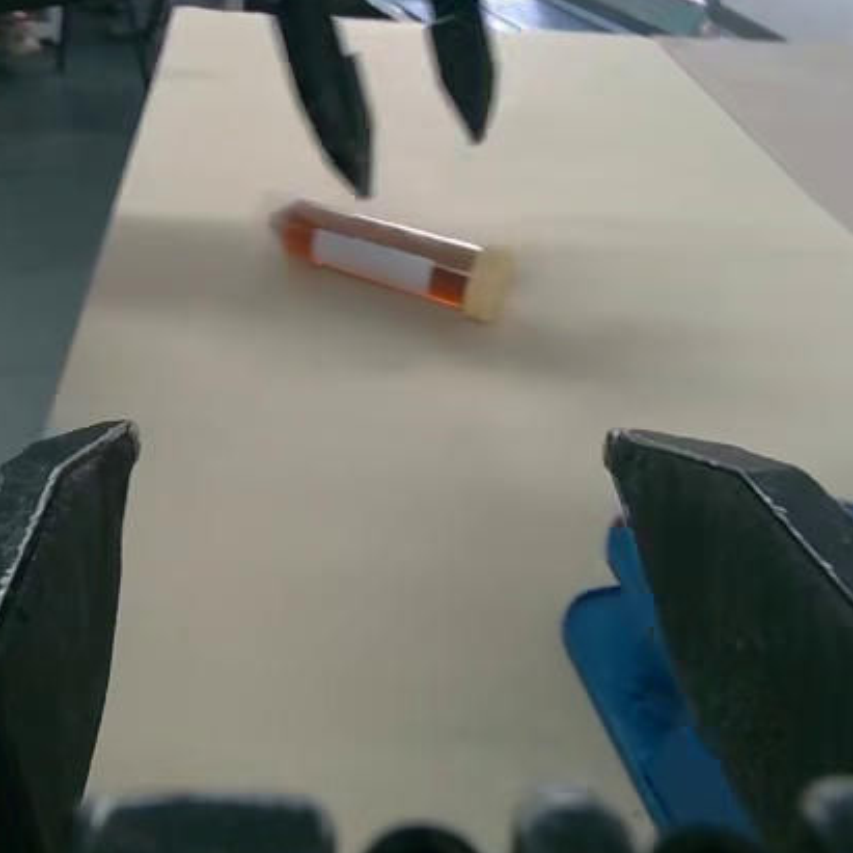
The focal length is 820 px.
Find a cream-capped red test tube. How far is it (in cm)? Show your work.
Location: (461, 277)
Edge pixels: (277, 233), (506, 288)
Apparent size = sqrt((506 - 277)^2 + (288 - 233)^2) = 236 px
True size: about 10.4 cm
Distance = focal length * true size / apparent size = 820 * 10.4 / 236 = 36.1 cm
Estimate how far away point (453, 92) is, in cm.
32.9
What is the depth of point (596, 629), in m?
0.226
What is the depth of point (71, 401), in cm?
29.7
